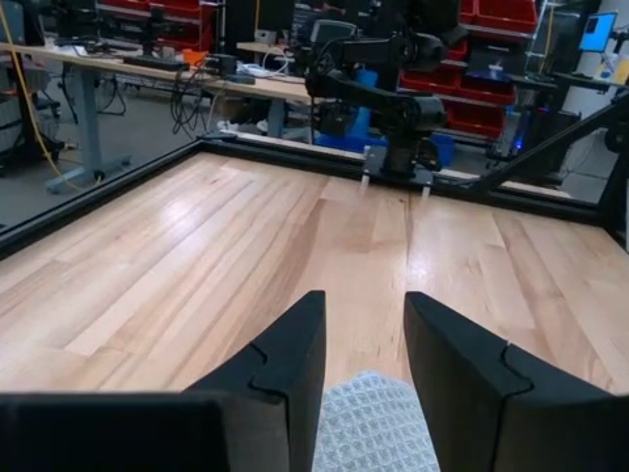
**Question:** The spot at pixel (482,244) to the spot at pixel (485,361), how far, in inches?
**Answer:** Approx. 21.2 inches.

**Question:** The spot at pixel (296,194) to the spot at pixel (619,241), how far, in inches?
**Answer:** Approx. 20.0 inches.

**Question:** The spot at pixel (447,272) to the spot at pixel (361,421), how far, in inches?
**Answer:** Approx. 9.8 inches.

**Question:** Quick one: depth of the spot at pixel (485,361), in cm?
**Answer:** Approx. 6.7 centimetres.

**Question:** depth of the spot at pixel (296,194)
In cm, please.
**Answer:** Approx. 64.5 centimetres.

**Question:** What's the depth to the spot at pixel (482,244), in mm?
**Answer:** Approx. 567 millimetres.

